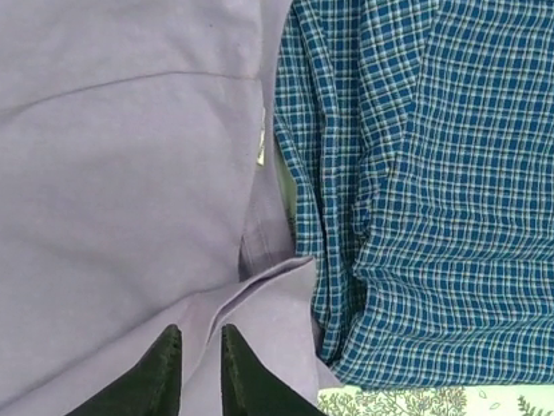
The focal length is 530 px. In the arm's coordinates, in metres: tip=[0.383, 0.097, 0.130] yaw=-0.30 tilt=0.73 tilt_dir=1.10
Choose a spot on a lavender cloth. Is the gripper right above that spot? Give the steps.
Lavender cloth: pixel (22, 185)
Where the gripper would land: (169, 271)
Offset right in the picture: about -0.068 m
Offset up in the picture: about 0.043 m
Picture right, in the arm's axes = (cos(yaw), sin(yaw)) = (cos(-0.30), sin(-0.30)) = (0.955, -0.296)
Picture up, in the arm's axes = (-sin(yaw), cos(yaw)) = (0.296, 0.955)
Move = offset right * picture right + offset up * picture up = -0.068 * (0.955, -0.296) + 0.043 * (0.296, 0.955) = (-0.052, 0.061) m
New position = tip + move = (0.383, 0.097) + (-0.052, 0.061) = (0.331, 0.158) m
Distance to move = sqrt((-0.052)^2 + 0.061^2) = 0.080 m
Lined up (within 0.02 m)? 0.080 >= 0.02, so no
